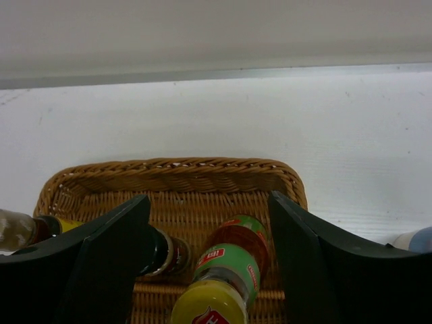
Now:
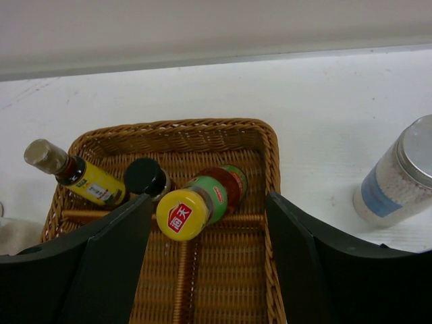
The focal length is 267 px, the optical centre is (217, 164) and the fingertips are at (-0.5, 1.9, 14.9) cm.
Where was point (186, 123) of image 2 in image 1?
[190, 163]
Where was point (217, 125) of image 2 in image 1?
[228, 167]
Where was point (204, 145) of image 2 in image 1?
[210, 186]
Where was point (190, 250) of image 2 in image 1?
out of view
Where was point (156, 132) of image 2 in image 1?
[152, 172]
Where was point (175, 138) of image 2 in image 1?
[175, 178]
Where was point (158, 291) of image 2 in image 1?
out of view
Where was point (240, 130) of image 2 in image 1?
[257, 174]
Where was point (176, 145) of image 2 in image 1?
[175, 185]
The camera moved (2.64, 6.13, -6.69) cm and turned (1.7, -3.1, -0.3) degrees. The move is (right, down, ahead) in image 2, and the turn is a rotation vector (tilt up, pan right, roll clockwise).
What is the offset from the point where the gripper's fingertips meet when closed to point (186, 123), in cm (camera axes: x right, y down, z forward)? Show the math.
Same point in image 1: (190, 163)
Lens distortion: small
Corrected for the turn = (190, 163) rotated by (-1.7, 3.1, 0.3) degrees = (205, 171)
Shift in y = 171 − 123 = 48 px
Pixels from centre = 171 − 164 = 7 px
Depth = (focal length × move down − pixels from centre × move ahead) ÷ shift = (267 × 6.13 − 7 × (-6.69)) ÷ 48 = (1636.71 − (-46.83)) ÷ 48 = 1683.54 ÷ 48 = 35.1 cm
Right of the camera = (x − centre x) × depth ÷ focal length = (186 − 217) × 35.1 ÷ 267 = -4.1 cm
Down from the camera = (y − centre y) × depth ÷ focal length = (123 − 164) × 35.1 ÷ 267 = -5.4 cm
From the fingertips = (right, down, depth) − fingertips = (-4.1, -5.4, 35.1) − (-0.5, 1.9, 14.9) = (-3.6, -7.3, 20.2) cm
If I closed now, would that point be between the fingertips? no
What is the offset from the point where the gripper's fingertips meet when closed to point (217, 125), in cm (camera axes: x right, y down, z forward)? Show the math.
Same point in image 1: (228, 167)
Lens distortion: small
Corrected for the turn = (228, 167) rotated by (-1.7, 3.1, 0.3) degrees = (242, 175)
Shift in y = 175 − 125 = 50 px
Pixels from centre = 175 − 164 = 11 px
Depth = (focal length × move down − pixels from centre × move ahead) ÷ shift = (267 × 6.13 − 11 × (-6.69)) ÷ 50 = (1636.71 − (-73.59)) ÷ 50 = 1710.3 ÷ 50 = 34.2 cm
Right of the camera = (x − centre x) × depth ÷ focal length = (217 − 217) × 34.2 ÷ 267 = 0.0 cm
Down from the camera = (y − centre y) × depth ÷ focal length = (125 − 164) × 34.2 ÷ 267 = -5.0 cm
From the fingertips = (right, down, depth) − fingertips = (0.0, -5.0, 34.2) − (-0.5, 1.9, 14.9) = (0.5, -6.9, 19.3) cm
If I closed now, would that point be between the fingertips? no
